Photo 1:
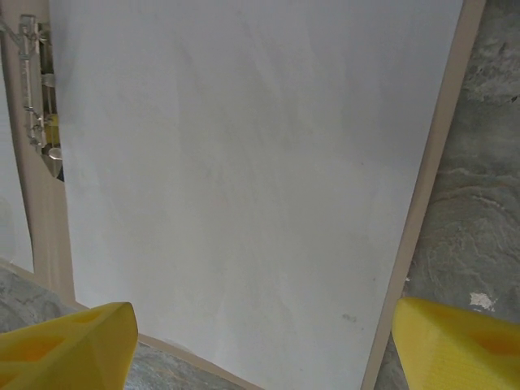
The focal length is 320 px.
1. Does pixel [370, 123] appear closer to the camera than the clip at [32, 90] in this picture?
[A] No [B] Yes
[B]
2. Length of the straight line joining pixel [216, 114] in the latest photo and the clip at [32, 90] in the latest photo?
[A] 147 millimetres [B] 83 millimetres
[A]
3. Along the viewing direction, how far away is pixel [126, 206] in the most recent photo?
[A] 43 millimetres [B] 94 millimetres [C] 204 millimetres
[C]
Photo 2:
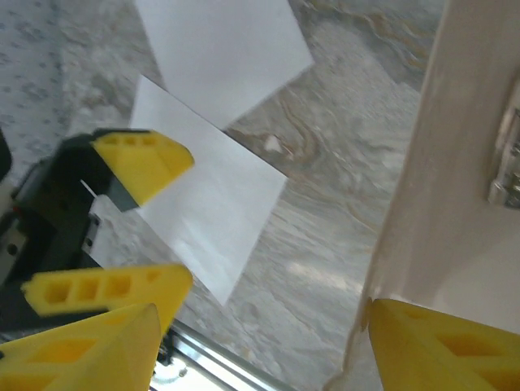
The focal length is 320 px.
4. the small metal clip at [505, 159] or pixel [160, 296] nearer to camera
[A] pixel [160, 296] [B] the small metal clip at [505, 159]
[A]
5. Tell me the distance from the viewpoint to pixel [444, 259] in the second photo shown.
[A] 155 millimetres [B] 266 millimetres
[B]
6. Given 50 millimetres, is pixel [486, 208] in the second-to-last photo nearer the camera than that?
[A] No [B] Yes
[A]
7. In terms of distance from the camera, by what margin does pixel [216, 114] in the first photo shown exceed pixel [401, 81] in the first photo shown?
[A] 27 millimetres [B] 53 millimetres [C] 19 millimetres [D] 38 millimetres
[D]
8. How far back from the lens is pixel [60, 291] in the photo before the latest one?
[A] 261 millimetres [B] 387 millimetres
[A]
